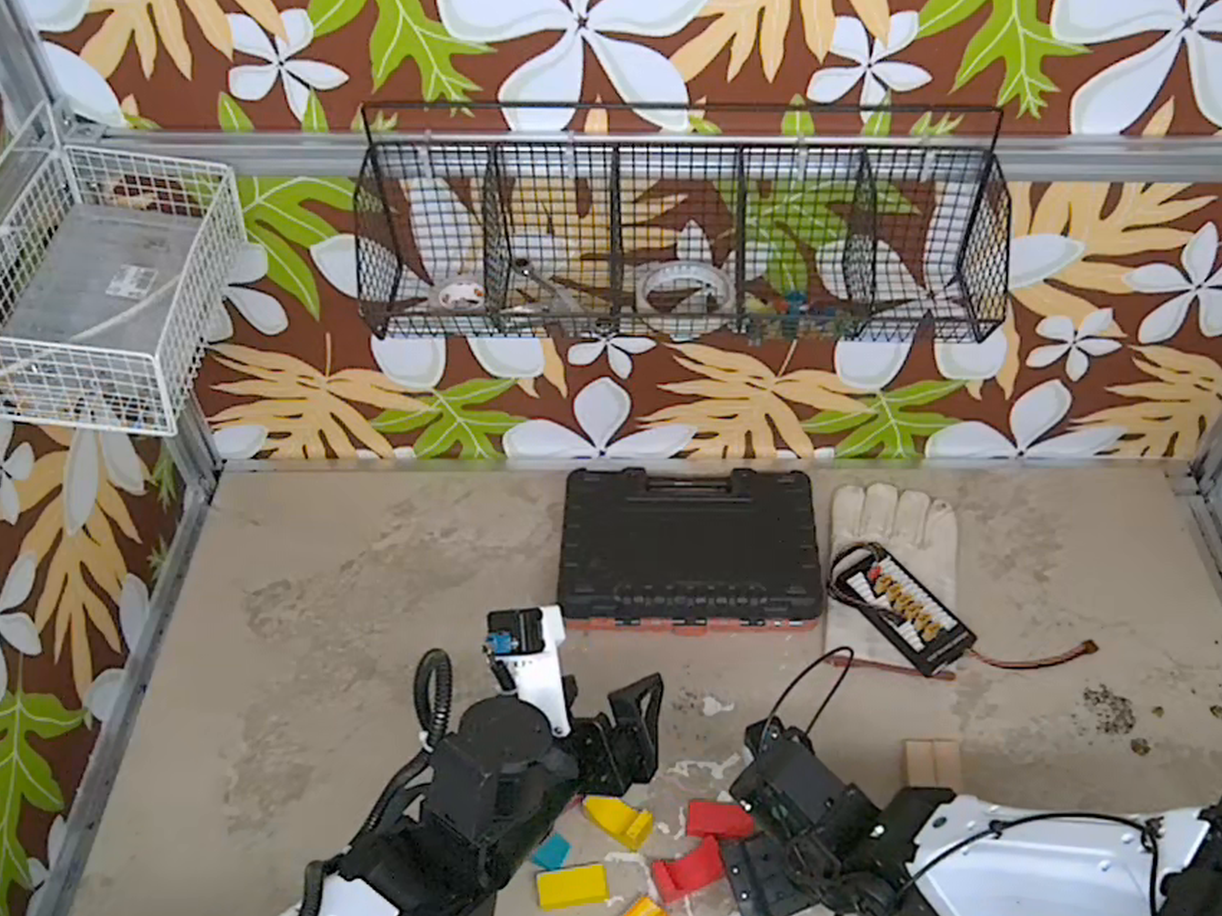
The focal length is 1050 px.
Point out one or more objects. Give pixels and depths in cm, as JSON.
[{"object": "red black power cable", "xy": [1089, 644], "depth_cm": 107.1}, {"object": "black plastic tool case", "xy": [739, 547], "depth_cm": 109.7}, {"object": "white tape roll", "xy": [663, 284], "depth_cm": 100.3}, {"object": "yellow rectangular wood block", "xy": [587, 885], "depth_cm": 90.8}, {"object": "white work glove", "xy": [920, 534], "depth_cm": 114.9}, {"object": "black wire basket", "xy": [529, 222], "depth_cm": 99.2}]
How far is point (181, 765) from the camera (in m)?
1.001
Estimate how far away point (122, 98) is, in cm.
92.6
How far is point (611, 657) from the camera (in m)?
1.055
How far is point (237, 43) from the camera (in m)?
0.890
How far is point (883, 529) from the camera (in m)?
1.153
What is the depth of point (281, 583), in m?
1.120
